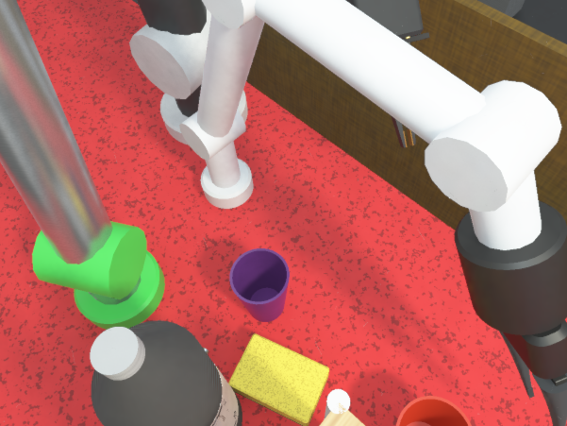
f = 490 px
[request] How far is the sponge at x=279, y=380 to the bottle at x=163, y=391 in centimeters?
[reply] 24.0 cm.
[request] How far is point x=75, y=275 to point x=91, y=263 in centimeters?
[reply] 2.6 cm.
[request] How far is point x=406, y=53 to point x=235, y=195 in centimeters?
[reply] 43.3 cm.
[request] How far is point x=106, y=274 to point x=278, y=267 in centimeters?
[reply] 19.5 cm.
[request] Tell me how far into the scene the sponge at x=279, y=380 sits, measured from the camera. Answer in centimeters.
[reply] 56.6 cm.
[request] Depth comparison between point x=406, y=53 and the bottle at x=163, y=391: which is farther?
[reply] The bottle at x=163, y=391.
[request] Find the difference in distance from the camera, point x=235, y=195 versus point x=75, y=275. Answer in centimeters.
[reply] 16.4 cm.
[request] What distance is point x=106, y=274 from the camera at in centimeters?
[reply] 52.7 cm.
